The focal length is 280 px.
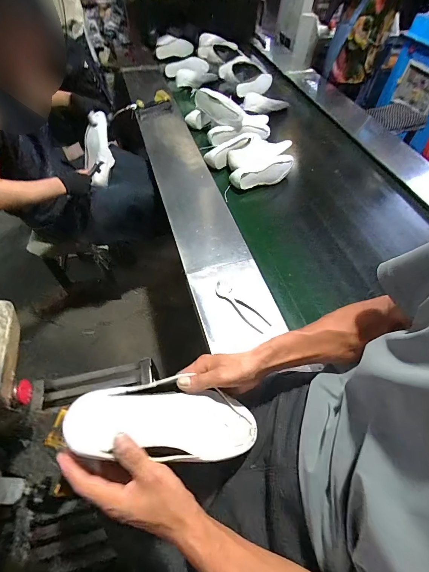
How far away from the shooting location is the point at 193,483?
441 millimetres

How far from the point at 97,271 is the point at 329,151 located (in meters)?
1.257

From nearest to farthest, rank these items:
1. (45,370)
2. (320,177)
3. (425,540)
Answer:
1. (425,540)
2. (320,177)
3. (45,370)

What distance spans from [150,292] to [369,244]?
1.098 metres

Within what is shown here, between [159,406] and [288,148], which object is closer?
[159,406]

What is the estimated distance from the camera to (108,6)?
1.838 metres

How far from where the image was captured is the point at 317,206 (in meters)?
1.145

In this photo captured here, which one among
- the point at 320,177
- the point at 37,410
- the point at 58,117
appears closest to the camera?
the point at 37,410

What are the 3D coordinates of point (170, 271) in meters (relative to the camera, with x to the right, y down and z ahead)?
(-0.238, -0.079, 1.495)

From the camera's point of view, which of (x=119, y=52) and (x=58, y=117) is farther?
(x=119, y=52)

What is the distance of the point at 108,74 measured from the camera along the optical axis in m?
1.946

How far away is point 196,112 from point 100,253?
809mm

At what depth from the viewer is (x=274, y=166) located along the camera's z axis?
1117 mm

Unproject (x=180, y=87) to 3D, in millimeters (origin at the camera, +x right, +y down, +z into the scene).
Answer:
(-196, -1140, 1585)

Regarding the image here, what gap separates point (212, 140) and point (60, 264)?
3.038ft

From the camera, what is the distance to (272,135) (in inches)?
52.59

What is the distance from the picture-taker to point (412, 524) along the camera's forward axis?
0.236 metres

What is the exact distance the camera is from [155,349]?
1.509 m

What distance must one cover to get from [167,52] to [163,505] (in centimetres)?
240.1

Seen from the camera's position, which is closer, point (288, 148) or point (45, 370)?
point (288, 148)

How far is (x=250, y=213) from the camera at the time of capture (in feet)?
3.808

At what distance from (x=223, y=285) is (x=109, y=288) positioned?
37.50 inches

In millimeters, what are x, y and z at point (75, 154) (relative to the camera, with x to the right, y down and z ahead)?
(-905, -859, 1799)
